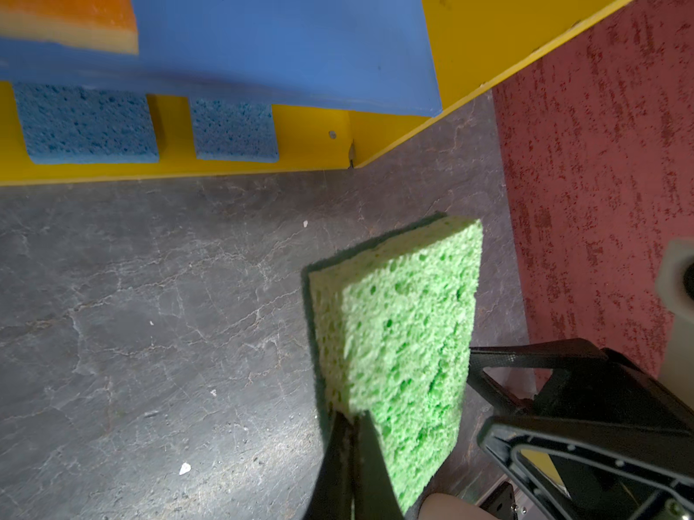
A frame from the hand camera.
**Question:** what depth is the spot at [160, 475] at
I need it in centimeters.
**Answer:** 24.8 centimetres

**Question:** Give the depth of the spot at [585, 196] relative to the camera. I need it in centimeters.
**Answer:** 52.8 centimetres

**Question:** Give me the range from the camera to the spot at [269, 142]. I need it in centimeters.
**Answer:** 29.5 centimetres

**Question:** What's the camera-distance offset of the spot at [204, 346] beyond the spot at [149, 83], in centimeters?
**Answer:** 13.1 centimetres

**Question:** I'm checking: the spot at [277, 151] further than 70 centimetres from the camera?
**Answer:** no

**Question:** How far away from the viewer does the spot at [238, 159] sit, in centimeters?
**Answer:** 28.7 centimetres

